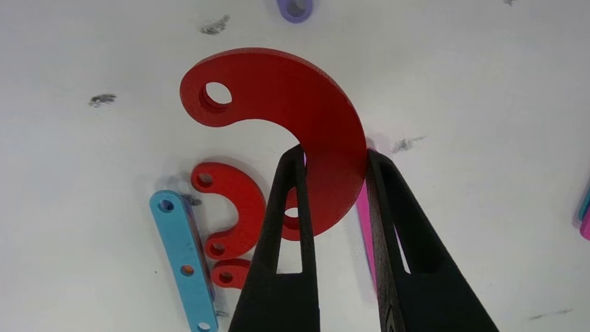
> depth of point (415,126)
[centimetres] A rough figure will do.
Approximately 22 cm.
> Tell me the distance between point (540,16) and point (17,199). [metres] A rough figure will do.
0.34 m or so.
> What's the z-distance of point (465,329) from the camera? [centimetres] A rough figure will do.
That's 7 cm.
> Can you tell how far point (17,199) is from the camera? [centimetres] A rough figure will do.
It's about 24 cm away.
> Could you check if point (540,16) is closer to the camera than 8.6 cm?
No
